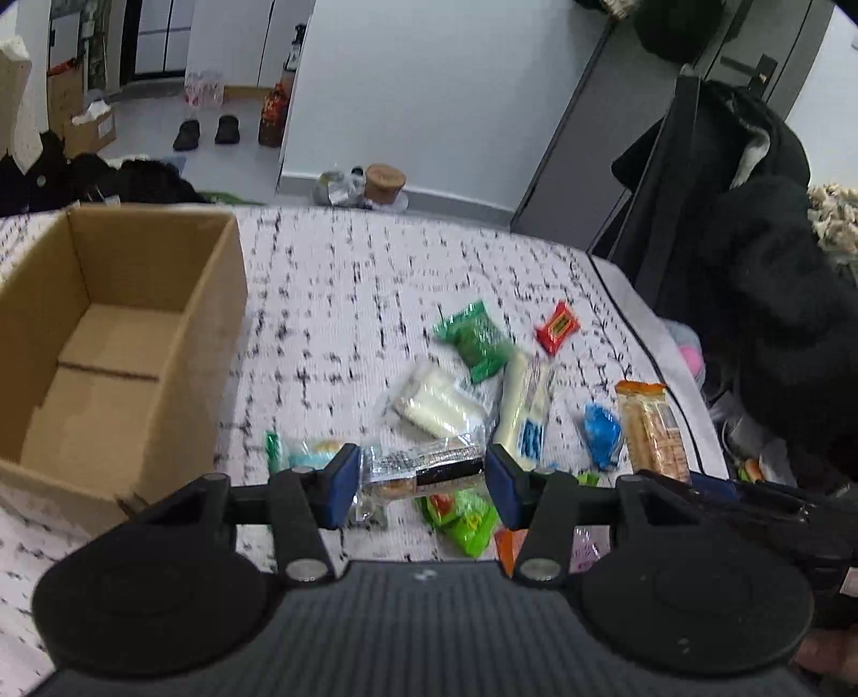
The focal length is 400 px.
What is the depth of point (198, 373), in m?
0.187
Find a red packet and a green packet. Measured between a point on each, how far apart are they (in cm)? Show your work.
Red packet: pixel (559, 327), depth ≈ 37.5 cm
Green packet: pixel (475, 341), depth ≈ 32.2 cm
Offset in the image plane ≈ 9.3 cm
Depth offset = 37.5 − 32.2 = 5.3 cm
Distance = √(offset in the image plane² + depth offset²) = √(9.3² + 5.3²) = 10.7 cm
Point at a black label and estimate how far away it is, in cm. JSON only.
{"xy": [426, 475], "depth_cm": 14.1}
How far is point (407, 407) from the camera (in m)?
0.267
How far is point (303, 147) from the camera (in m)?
1.166
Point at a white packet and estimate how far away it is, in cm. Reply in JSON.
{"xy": [435, 405], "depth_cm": 27.2}
